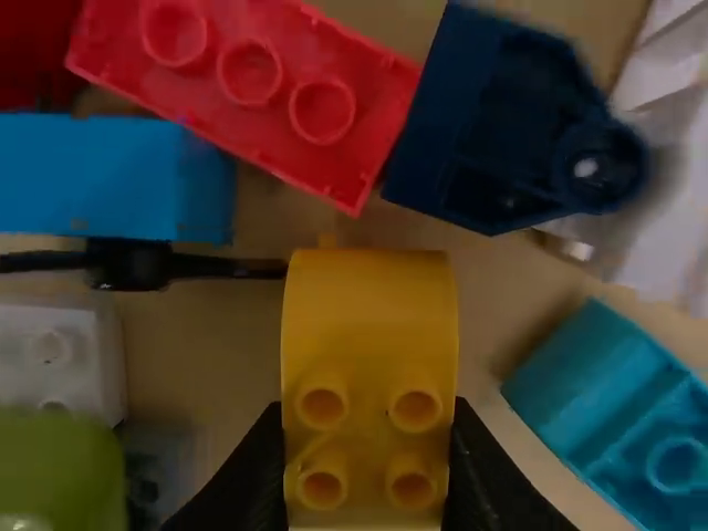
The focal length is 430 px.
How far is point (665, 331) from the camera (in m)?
0.11
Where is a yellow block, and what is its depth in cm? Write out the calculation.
Position in the image: (370, 345)
Endpoints: (282, 387), (454, 389)
Apparent size = √((454 − 282)² + (389 − 387)²) = 172 px
True size ≈ 3.1 cm
Depth = focal length × true size ÷ apparent size = 430 × 3.1 ÷ 172 = 7.8 cm
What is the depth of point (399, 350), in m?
0.07
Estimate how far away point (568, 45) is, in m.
0.06
